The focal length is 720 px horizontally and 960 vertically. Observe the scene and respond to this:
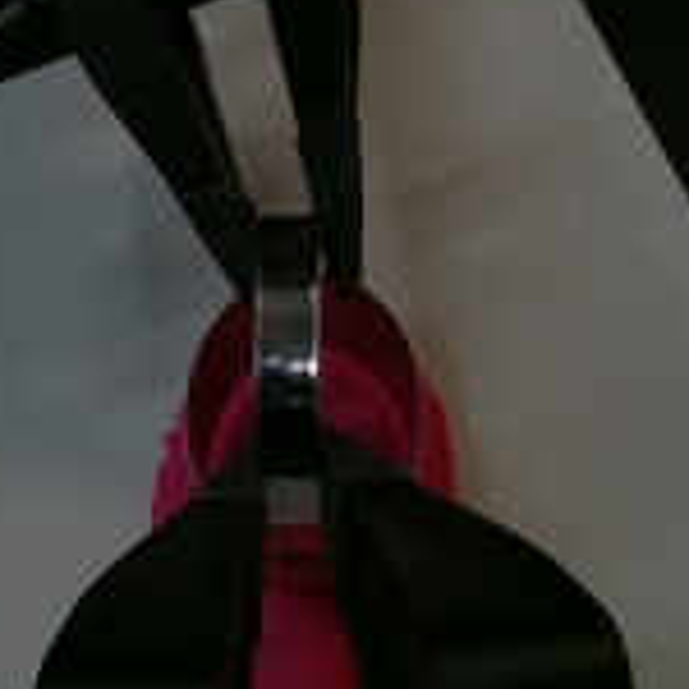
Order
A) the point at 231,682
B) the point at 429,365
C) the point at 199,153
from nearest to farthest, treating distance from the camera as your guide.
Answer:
the point at 231,682 → the point at 199,153 → the point at 429,365

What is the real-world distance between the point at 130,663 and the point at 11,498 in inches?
6.28

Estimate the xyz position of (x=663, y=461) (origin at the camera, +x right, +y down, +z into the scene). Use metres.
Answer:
(0.084, 0.023, 0.199)

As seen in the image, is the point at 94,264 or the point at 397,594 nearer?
the point at 397,594

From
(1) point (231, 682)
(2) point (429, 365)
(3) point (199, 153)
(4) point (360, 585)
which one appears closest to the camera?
(1) point (231, 682)

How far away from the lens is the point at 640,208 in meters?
0.232

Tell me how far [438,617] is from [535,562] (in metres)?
0.016

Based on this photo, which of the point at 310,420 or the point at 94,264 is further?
the point at 94,264

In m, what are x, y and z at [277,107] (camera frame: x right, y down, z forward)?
(-0.025, -0.066, 0.264)

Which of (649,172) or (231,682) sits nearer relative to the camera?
(231,682)

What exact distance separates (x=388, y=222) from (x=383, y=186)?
12mm

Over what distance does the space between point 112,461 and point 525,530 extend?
0.119m

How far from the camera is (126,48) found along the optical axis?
0.489ft

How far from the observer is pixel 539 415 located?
20.7cm

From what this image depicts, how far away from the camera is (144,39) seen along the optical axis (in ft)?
0.487

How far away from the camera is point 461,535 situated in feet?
0.315

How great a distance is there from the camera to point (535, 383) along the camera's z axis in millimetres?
211

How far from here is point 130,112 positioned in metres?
0.154

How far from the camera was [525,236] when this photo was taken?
232 mm

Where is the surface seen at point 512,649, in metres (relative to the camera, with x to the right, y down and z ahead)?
(0.017, 0.023, 0.075)

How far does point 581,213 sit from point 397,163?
60mm

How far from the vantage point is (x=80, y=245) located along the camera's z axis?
0.246 meters

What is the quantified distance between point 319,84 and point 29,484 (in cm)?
12.9
